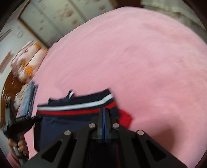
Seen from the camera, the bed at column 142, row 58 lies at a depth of 15.3 cm.
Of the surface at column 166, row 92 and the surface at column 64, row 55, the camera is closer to the surface at column 166, row 92.
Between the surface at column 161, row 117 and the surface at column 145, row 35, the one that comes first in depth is the surface at column 161, row 117.
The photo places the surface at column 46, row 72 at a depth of 44.9 cm.
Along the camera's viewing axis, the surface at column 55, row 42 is 161.4 cm out.
